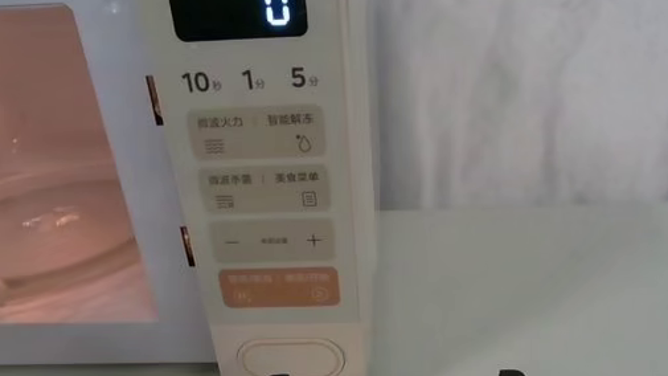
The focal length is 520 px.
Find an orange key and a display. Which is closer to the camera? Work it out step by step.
Orange key: at (279, 289), depth ≈ 25.7 cm
Display: at (238, 4), depth ≈ 19.9 cm
Comparison: 19.9 < 25.7
Answer: display
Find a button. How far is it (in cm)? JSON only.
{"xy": [291, 359], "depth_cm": 27.8}
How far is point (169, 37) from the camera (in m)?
0.205
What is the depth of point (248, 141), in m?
0.223
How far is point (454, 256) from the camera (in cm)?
44.6
